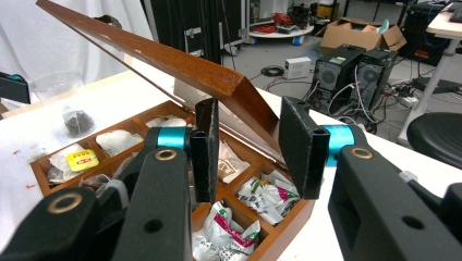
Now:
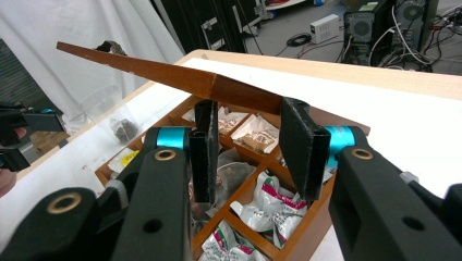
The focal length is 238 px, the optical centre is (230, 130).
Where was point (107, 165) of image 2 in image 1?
[48, 159]
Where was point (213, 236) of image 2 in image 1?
out of view
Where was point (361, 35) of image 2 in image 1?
[326, 82]
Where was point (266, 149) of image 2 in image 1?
[225, 178]
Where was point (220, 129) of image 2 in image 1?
hidden
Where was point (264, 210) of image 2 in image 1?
[211, 242]
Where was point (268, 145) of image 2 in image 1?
[229, 174]
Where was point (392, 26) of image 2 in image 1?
[353, 82]
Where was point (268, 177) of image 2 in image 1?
[222, 208]
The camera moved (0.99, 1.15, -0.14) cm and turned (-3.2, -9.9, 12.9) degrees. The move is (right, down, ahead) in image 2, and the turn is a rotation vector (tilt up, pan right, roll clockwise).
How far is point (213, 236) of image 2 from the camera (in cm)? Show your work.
Match in image 1: out of view, so can't triangulate
Depth ~ 19.3 cm
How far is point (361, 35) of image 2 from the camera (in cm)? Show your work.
Match in image 1: (326, 82)
Lens distortion: small
Without the rotation = (326, 82) rotated by (3.2, 9.9, -12.9) degrees = (363, 36)
Shift in x = 363 - 361 = 2 px, too small to triangulate
Depth ~ 133.7 cm
